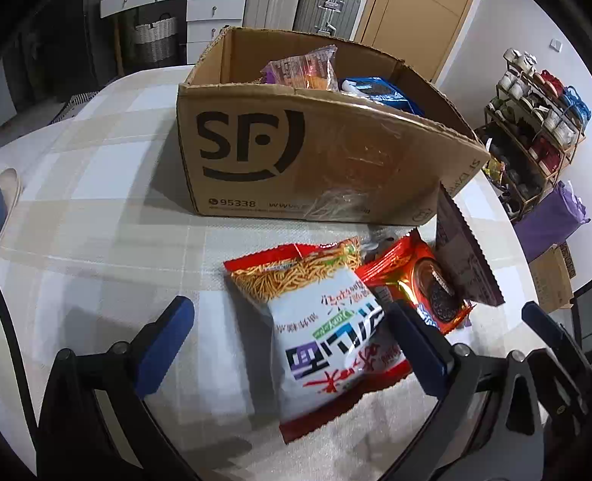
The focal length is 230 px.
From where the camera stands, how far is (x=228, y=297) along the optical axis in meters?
0.161

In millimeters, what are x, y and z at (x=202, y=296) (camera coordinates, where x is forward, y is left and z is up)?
(157, 67, -41)

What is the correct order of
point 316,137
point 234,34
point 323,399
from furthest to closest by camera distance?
point 234,34 → point 316,137 → point 323,399

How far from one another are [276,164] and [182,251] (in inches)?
3.94

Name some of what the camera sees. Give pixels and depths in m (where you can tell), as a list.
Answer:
- open cardboard box (316, 164): 0.149 m
- purple-orange bag (305, 69): 0.155 m
- blue cookie pack (377, 90)
- red-and-white noodle snack bag (327, 327)
- red cookie pack (422, 286): 0.146 m
- purple grape candy bag (464, 251): 0.136 m

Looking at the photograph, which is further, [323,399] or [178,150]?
[178,150]

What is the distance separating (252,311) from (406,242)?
0.124 m

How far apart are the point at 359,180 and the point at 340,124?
0.172ft

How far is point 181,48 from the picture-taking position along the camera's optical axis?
116.3cm

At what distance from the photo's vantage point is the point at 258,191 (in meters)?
0.169

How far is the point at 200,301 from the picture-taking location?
6.11 inches

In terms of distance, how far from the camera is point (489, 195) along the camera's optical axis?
31.6cm

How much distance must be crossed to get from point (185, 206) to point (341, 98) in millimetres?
157

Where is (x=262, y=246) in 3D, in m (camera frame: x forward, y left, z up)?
(0.186, 0.027, -0.005)

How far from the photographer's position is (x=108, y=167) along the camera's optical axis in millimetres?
196

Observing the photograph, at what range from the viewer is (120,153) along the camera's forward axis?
20.9 cm

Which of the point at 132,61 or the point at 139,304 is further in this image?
the point at 132,61

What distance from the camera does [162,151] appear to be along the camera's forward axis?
22.1 cm
